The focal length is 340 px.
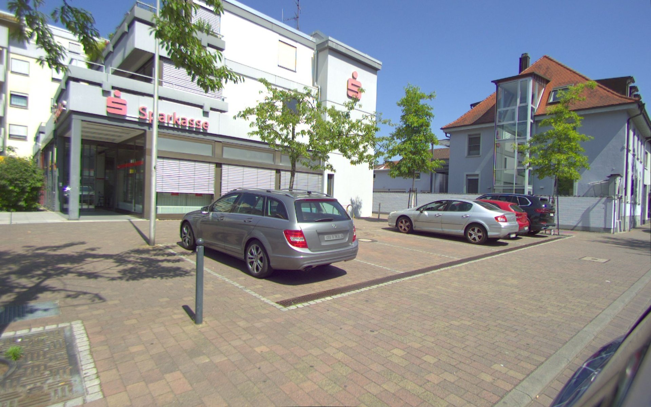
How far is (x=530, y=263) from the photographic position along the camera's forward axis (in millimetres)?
7802

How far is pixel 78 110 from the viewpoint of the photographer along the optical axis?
11059 mm

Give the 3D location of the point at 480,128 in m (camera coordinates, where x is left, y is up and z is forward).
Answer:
(-12.46, 5.36, 26.25)

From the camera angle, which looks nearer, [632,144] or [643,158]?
[632,144]

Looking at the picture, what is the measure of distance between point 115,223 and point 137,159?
5.06 m

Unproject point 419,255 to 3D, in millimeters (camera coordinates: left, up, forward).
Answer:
(-2416, -1330, 8248)

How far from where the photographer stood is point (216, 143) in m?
14.4

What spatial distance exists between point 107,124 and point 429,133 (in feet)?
44.3

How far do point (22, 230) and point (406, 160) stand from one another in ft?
45.9

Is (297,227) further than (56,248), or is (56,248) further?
(56,248)

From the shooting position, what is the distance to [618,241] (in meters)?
13.7

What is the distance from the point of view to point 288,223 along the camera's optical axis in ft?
17.2

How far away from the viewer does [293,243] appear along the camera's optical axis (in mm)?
5152

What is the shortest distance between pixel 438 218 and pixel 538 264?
442 cm

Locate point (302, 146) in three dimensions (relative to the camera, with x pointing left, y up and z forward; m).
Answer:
(0.55, 1.52, 9.99)

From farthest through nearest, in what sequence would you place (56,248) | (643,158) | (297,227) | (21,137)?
(21,137), (643,158), (56,248), (297,227)

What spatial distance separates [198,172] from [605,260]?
1357cm

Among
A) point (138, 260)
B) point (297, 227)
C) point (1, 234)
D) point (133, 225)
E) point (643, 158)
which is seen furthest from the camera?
point (643, 158)

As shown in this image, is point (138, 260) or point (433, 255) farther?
point (433, 255)

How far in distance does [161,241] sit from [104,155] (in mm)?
12911

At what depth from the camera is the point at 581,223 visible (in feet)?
63.0

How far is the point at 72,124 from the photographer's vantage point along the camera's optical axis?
36.1 ft

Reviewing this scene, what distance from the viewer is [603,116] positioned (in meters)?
20.7
